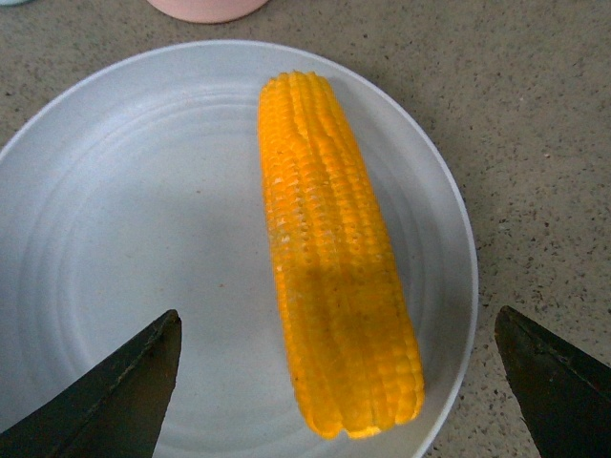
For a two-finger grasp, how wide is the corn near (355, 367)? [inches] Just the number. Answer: 1.8
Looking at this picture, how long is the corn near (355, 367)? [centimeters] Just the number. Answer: 14.9
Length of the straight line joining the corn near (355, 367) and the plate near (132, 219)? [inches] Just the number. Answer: 5.1
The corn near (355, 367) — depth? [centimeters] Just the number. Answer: 12.7
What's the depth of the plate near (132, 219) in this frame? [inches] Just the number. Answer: 7.4
